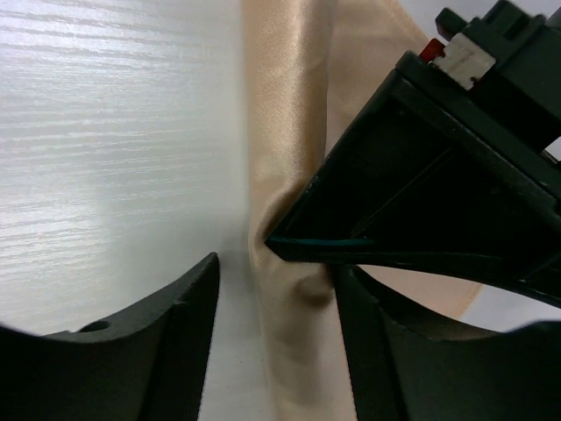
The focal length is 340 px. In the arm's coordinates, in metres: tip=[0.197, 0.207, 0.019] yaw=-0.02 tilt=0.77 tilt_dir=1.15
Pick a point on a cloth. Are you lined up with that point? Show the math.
Cloth: at (320, 56)
Going straight down, the gripper lands at: (274, 259)
Gap right in the image ≈ 0.022 m
Gap up in the image ≈ 0.085 m
Image right, in the arm's axes = (cos(yaw), sin(yaw)) = (cos(-0.02), sin(-0.02)) = (1.000, -0.020)
Image up, in the arm's axes = (-sin(yaw), cos(yaw)) = (0.020, 1.000)
Move = gap right · image right + gap up · image up = 0.022 · (1.000, -0.020) + 0.085 · (0.020, 1.000) = (0.024, 0.085) m
Target = tip + move = (0.197, 0.207) + (0.024, 0.085) = (0.221, 0.292) m
Distance to move = √(0.024² + 0.085²) = 0.088 m
Lined up (within 0.02 m)? 0.088 ≥ 0.02, so no
